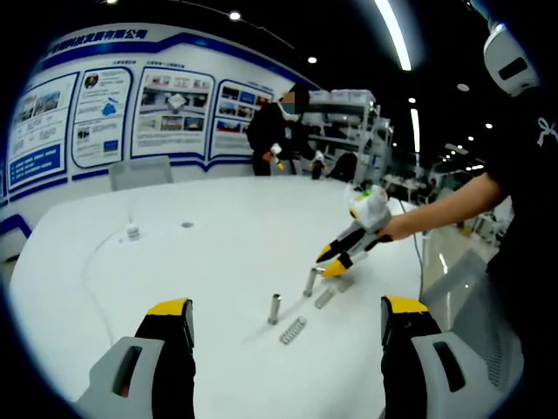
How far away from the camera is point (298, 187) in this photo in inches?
47.97

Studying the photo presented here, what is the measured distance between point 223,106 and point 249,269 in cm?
233.6

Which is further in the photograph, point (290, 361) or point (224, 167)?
point (224, 167)

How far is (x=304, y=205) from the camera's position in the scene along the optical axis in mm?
838

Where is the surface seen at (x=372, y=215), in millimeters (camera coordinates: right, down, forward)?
(164, 2, 315)

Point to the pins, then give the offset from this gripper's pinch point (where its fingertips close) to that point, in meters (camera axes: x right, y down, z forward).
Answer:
(275, 309), offset (-0.016, 0.075, 0.118)

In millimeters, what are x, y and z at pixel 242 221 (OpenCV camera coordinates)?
(-133, 24, 582)

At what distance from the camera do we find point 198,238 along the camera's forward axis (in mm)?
437

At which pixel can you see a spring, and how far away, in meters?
[294, 328], 0.239 meters

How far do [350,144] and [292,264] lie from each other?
7.237 ft

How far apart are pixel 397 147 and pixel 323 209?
14.963 ft

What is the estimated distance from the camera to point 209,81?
170.4cm

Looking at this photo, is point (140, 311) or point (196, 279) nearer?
point (140, 311)

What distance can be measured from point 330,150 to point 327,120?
72.4 cm

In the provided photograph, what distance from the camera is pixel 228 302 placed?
0.272m

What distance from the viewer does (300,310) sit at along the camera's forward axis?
0.918ft

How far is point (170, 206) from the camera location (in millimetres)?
597

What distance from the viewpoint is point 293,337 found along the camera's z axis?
226 mm

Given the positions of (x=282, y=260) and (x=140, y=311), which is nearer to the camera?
(x=140, y=311)
